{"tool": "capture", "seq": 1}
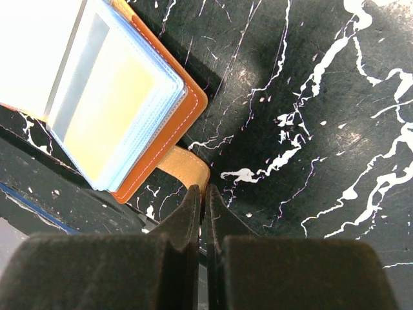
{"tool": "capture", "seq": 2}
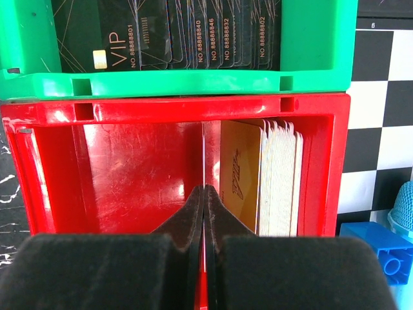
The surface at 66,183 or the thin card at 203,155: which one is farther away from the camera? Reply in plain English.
Of the two, the surface at 66,183 and the thin card at 203,155, the farther is the thin card at 203,155.
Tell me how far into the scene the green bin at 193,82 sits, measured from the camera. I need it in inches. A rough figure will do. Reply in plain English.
The z-distance from the camera to the green bin at 193,82 is 4 inches.
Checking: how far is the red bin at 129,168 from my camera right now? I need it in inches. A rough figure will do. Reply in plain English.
The depth at the red bin at 129,168 is 7 inches.
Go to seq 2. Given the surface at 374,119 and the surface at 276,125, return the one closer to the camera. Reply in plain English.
Comparing the surface at 374,119 with the surface at 276,125, the nearer to the camera is the surface at 276,125.
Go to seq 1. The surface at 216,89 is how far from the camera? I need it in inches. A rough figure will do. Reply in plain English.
The camera is separated from the surface at 216,89 by 5 inches.
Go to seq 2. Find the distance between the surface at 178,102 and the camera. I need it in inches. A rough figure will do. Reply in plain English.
The distance from the camera to the surface at 178,102 comes out to 4 inches.
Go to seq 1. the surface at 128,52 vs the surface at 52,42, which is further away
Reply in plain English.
Of the pair the surface at 128,52 and the surface at 52,42, the one farther out is the surface at 52,42.
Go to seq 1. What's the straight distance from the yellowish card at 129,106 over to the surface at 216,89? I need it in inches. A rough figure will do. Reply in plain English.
The real-world distance between the yellowish card at 129,106 and the surface at 216,89 is approximately 2 inches.
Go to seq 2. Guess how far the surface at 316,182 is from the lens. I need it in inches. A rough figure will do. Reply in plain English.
The distance from the camera to the surface at 316,182 comes out to 6 inches.
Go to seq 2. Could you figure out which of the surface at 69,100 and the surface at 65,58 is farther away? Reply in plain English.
Seen from the camera, of the surface at 69,100 and the surface at 65,58 the further one is the surface at 65,58.
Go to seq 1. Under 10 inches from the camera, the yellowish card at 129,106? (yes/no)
yes
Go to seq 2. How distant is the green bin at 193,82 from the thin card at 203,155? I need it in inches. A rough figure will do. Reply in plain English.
Going straight from the thin card at 203,155 to the green bin at 193,82 covers 4 inches.
